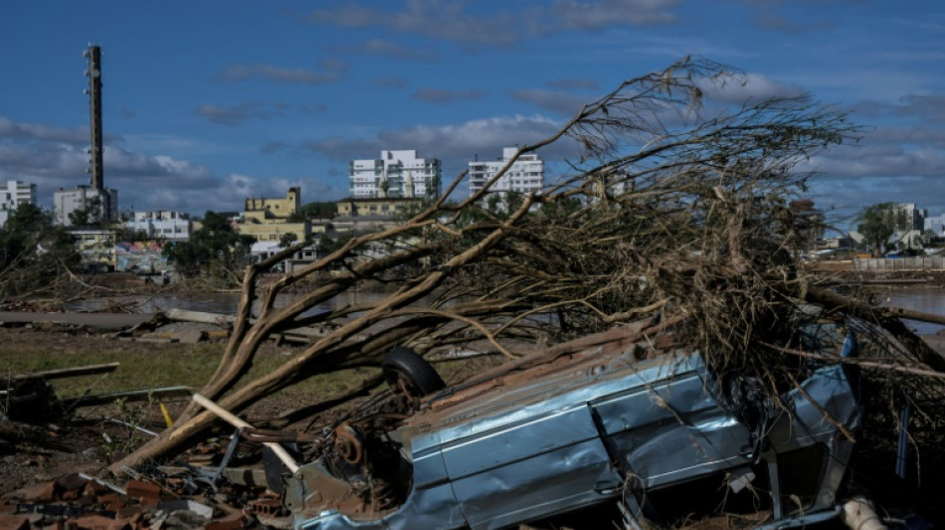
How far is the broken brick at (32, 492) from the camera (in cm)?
701.6
